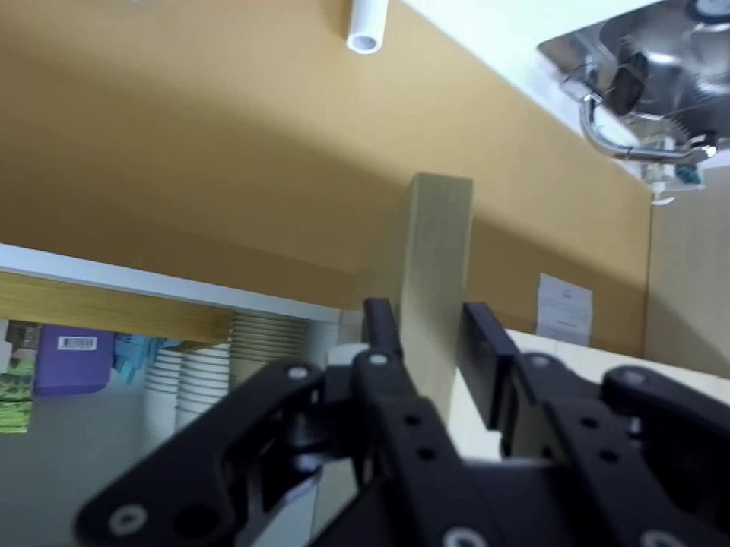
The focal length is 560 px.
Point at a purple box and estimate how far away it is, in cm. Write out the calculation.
Pixel: (73, 363)
Edges: (37, 359), (110, 366)
Size in the image = sqrt((110 - 37)^2 + (366 - 359)^2) = 73 px
Actual size ≈ 6.7 cm
Distance from the camera = focal length * actual size / size in the image = 560 * 6.7 / 73 = 51.4 cm
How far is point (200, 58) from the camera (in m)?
0.79
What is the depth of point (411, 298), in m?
0.17
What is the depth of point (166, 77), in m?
0.76
